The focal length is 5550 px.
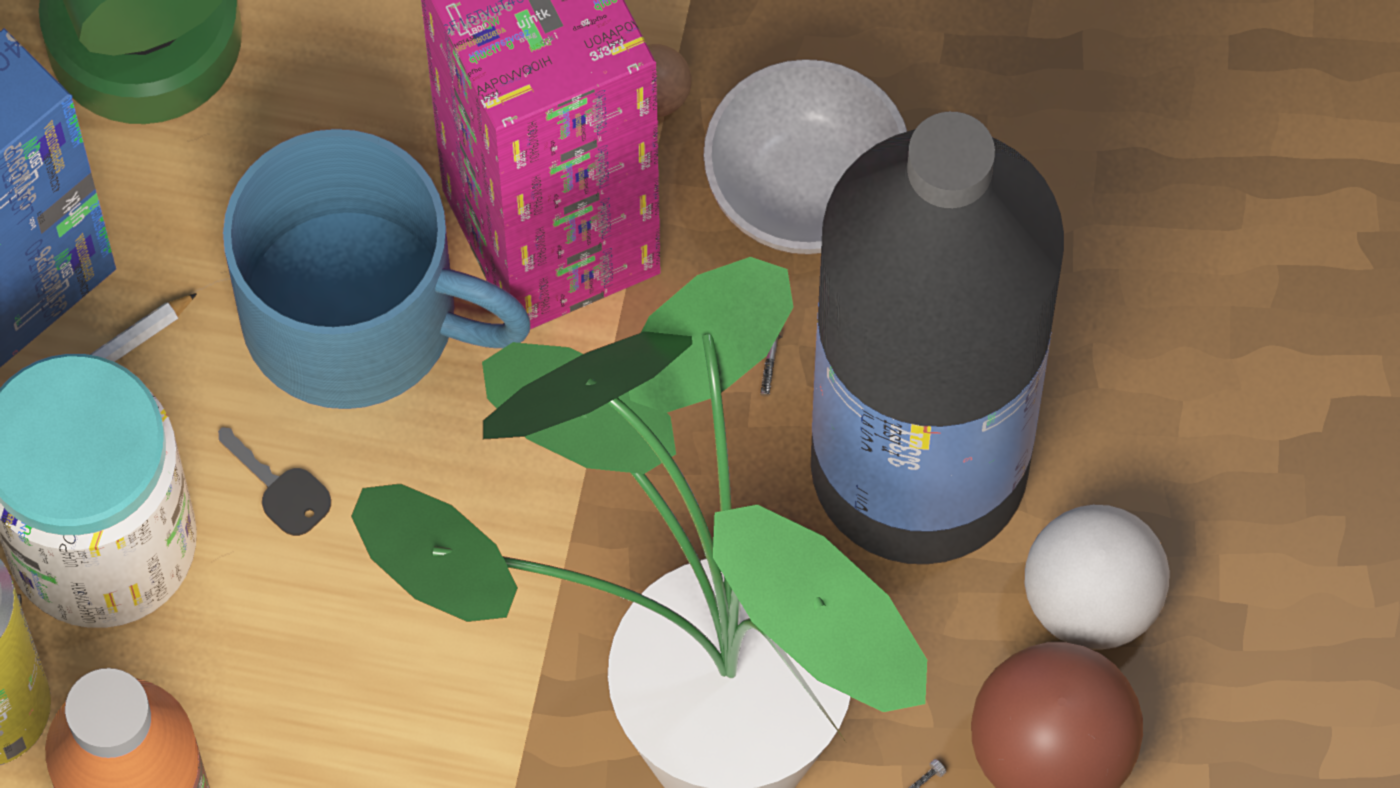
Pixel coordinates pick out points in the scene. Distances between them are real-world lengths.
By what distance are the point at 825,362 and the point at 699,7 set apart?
0.878 feet

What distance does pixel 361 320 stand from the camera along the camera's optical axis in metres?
2.244

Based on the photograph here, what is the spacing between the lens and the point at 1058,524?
2168 millimetres

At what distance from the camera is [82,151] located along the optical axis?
84.30 inches

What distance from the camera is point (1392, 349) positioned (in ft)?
7.362

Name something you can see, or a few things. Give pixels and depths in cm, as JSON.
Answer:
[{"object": "bowl", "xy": [792, 147], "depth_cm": 227.2}, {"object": "jar", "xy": [91, 492], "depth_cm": 209.5}]

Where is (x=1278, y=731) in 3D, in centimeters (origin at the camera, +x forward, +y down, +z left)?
(218.6, 13.3, -22.8)

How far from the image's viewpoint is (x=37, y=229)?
7.102 ft

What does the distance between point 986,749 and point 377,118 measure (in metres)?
0.378

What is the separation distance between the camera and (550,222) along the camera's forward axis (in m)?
2.154

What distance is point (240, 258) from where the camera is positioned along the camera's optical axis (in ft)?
7.263

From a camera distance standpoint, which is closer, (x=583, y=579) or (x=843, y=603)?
(x=843, y=603)

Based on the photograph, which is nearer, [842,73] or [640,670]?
[640,670]

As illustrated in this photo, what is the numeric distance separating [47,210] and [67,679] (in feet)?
0.616

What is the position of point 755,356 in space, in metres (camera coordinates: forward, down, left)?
(1.926, -0.013, -0.019)

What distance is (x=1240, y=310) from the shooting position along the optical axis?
7.382 feet

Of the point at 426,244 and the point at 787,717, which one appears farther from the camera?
the point at 426,244

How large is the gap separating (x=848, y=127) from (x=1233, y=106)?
15.9 cm
